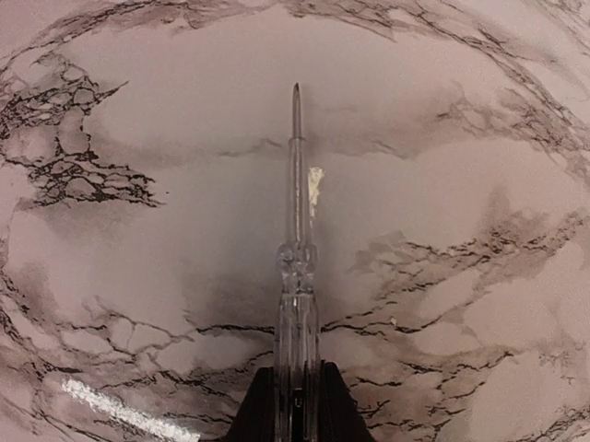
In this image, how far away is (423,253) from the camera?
10.6cm

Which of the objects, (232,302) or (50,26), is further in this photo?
(50,26)

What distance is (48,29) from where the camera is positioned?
124 mm

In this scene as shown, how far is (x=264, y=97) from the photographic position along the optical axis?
0.115m

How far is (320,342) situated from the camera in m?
0.100

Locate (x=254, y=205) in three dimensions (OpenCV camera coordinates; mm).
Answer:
(-11, -4, 108)

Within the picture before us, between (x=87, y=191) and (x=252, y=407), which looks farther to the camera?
(x=87, y=191)

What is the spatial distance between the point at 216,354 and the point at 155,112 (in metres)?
0.093

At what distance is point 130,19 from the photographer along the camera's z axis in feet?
0.403

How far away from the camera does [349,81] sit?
11.7cm

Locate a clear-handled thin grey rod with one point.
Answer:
(297,277)

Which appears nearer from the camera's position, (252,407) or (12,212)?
(252,407)

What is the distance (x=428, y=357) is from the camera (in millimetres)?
100

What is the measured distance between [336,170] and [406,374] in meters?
0.077

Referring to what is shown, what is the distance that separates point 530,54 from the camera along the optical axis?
0.126 metres

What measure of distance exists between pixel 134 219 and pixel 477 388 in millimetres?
146

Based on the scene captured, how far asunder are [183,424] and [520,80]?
215 mm

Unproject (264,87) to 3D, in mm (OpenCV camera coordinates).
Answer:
(-9, -51, 116)
